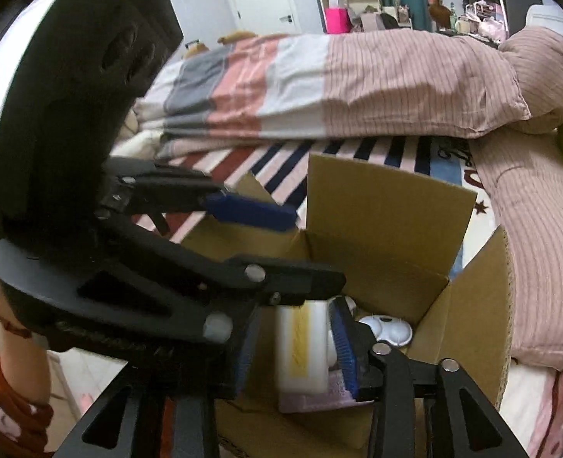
### I want to know how far the spot at (283, 186) is from the camera. Answer in m.
0.447 m

### Let me know the depth of the spot at (309, 413). Answer in m.
0.182 m

### Checking: how far is the spot at (245, 270) from my camera right now (m)?
0.075 m

### What's the camera depth reading for the spot at (348, 91) (m)?
0.411 m

### Less than 0.5 m from the camera: is that where the spot at (317, 223) is? Write 1 for yes and 0 for no.
1

